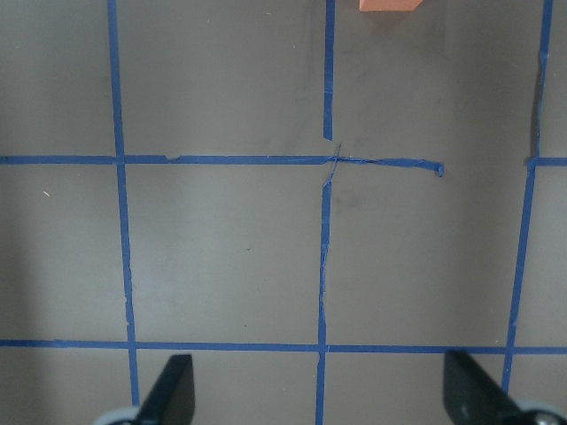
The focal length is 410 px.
What is the depth value of the surface at [31, 288] (cm)?

52.5 centimeters, roughly.

Along the viewing direction, how far away is the surface at [234, 387] (cm)?

Maybe 54.5 centimeters.

Measure the surface at [477, 144] to the surface at [234, 387], straight line. Measure in cm.

I'd say 43.2 centimeters.

Guess how far the surface at [154, 126] is from the lens. Measure in cm.

48.4 centimeters.

Camera distance of the surface at [32, 106] (cm)?

Estimated at 48.3 centimeters.

If I'm looking through this camera, how far away is the surface at [257, 42] (cm)?

Close to 46.4 centimeters.

Between the surface at [32, 106] and the surface at [400, 62], what's the distance (cm)?

43.1 centimeters

What distance is the surface at [400, 62] from the camera at (cm)?

Close to 46.5 centimeters.

